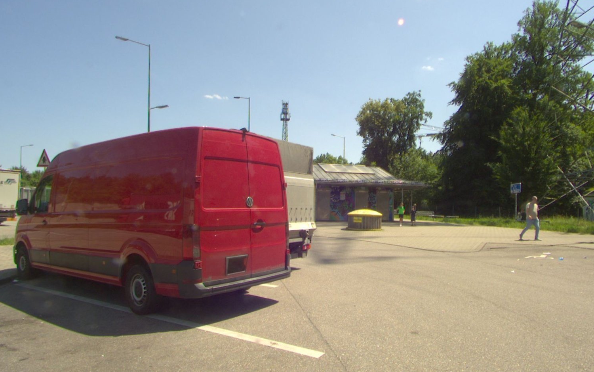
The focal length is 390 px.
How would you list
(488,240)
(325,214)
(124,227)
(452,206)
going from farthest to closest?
(452,206), (325,214), (488,240), (124,227)

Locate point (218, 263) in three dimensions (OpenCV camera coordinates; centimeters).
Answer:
(-102, 96, 508)

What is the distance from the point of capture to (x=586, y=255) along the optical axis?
11.4 m

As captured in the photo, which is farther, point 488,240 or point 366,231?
point 366,231

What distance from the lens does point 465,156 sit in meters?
48.6

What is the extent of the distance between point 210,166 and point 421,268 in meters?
6.23

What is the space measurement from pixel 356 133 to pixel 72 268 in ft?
212

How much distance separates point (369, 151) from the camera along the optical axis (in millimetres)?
64019

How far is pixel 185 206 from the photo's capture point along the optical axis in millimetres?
4994

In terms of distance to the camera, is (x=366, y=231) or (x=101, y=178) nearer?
(x=101, y=178)

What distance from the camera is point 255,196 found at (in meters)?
5.68

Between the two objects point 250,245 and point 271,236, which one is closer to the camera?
point 250,245

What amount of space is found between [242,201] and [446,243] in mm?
11948

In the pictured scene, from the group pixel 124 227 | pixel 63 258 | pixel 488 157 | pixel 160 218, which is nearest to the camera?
pixel 160 218

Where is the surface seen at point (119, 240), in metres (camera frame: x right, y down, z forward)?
(-2.61, 0.78, 5.83)

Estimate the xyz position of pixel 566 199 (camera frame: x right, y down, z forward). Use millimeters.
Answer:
(33154, 1575, 46300)

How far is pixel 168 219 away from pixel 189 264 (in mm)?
701

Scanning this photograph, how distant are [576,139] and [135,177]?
181 ft

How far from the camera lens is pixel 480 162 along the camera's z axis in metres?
47.5

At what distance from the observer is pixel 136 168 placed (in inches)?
229

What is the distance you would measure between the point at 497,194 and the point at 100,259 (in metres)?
50.0

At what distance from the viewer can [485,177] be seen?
4951 centimetres

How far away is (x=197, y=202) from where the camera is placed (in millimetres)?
4942
